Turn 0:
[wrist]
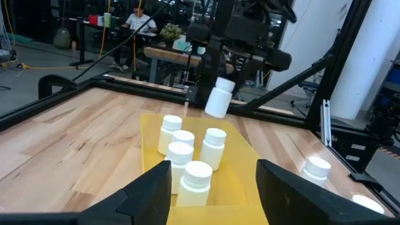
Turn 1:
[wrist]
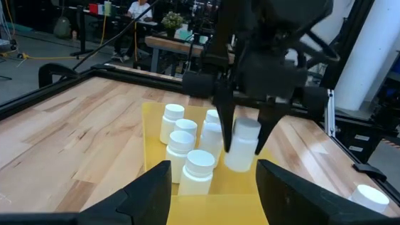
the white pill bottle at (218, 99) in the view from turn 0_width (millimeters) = 39
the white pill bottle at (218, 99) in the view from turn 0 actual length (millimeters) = 74
